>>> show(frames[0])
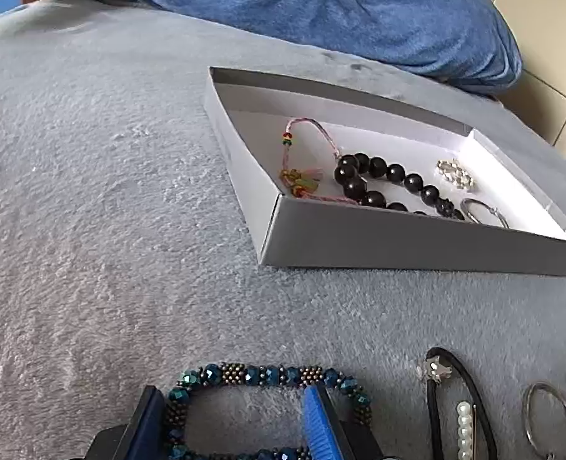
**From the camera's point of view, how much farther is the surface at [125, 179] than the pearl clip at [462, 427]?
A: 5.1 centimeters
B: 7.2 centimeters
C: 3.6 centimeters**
B

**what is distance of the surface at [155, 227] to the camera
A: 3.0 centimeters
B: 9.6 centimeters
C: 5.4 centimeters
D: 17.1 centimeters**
D

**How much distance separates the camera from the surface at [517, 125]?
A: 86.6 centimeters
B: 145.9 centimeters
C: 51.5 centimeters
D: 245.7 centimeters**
A

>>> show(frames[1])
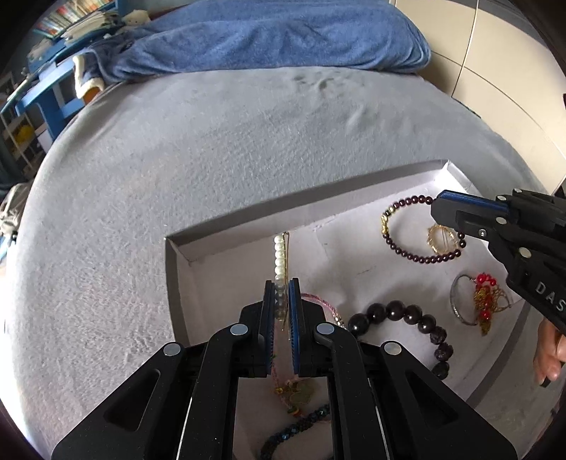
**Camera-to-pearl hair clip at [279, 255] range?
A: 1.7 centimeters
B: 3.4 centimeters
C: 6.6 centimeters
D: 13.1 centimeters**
D

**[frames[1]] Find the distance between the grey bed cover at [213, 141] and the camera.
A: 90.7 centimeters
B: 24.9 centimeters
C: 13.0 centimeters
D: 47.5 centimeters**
B

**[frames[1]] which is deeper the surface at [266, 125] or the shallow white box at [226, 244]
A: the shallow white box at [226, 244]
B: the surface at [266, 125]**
B

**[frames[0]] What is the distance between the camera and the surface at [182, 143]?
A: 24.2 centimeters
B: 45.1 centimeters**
A

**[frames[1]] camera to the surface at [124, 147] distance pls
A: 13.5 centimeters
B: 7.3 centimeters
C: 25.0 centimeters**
C

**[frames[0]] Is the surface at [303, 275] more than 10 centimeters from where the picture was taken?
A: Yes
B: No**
A

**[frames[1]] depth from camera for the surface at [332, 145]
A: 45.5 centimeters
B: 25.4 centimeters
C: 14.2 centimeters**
B

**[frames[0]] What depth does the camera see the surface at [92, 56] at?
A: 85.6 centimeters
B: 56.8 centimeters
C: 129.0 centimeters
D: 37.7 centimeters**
D

